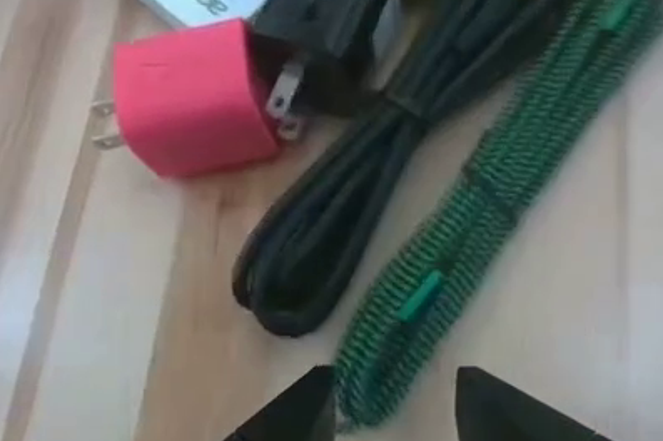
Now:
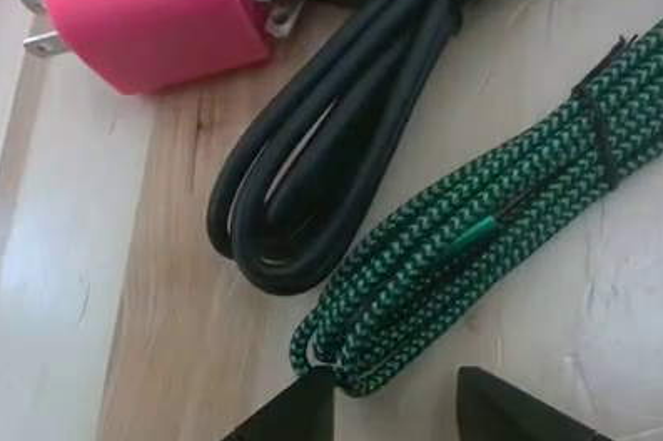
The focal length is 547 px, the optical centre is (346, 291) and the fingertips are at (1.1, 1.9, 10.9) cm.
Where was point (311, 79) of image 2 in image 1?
[313, 178]
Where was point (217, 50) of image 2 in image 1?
[239, 148]
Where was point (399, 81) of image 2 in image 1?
[380, 180]
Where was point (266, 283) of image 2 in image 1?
[277, 328]
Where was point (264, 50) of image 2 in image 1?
[276, 149]
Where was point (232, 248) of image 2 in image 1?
[251, 301]
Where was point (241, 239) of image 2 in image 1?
[259, 295]
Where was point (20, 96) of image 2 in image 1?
[76, 179]
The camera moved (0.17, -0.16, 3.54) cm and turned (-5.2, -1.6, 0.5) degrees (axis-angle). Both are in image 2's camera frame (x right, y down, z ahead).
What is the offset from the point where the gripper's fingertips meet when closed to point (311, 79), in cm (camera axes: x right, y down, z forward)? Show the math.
Same point in image 1: (313, 178)
Lens distortion: small
Corrected for the turn = (313, 178) rotated by (5.2, 1.6, -0.5) degrees = (327, 126)
Parallax in y = 126 − 79 = 47 px
Pixels from centre = 126 − 291 = -165 px
Depth = (focal length × move down − pixels from centre × move ahead) ÷ parallax = (547 × (-0.16) − (-165) × 3.54) ÷ 47 = (-87.52 − (-584.1)) ÷ 47 = 496.58 ÷ 47 = 10.6 cm
Right of the camera = (x − centre x) × depth ÷ focal length = (311 − 346) × 10.6 ÷ 547 = -0.7 cm
Down from the camera = (y − centre y) × depth ÷ focal length = (79 − 291) × 10.6 ÷ 547 = -4.1 cm
From the fingertips = (right, down, depth) − fingertips = (-0.7, -4.1, 10.6) − (1.1, 1.9, 10.9) = (-1.8, -6.0, -0.3) cm
Between the fingers? no
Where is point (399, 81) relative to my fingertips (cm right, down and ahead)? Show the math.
Same point in image 1: (380, 180)
Lens distortion: small
Corrected for the turn = (380, 180) rotated by (5.2, 1.6, -0.5) degrees = (395, 127)
Parallax in y = 127 − 81 = 46 px
Pixels from centre = 127 − 291 = -164 px
Depth = (focal length × move down − pixels from centre × move ahead) ÷ parallax = (547 × (-0.16) − (-164) × 3.54) ÷ 46 = (-87.52 − (-580.56)) ÷ 46 = 493.04 ÷ 46 = 10.7 cm
Right of the camera = (x − centre x) × depth ÷ focal length = (399 − 346) × 10.7 ÷ 547 = 1.0 cm
Down from the camera = (y − centre y) × depth ÷ focal length = (81 − 291) × 10.7 ÷ 547 = -4.1 cm
From the fingertips = (right, down, depth) − fingertips = (1.0, -4.1, 10.7) − (1.1, 1.9, 10.9) = (-0.1, -6.0, -0.2) cm
Between the fingers? no
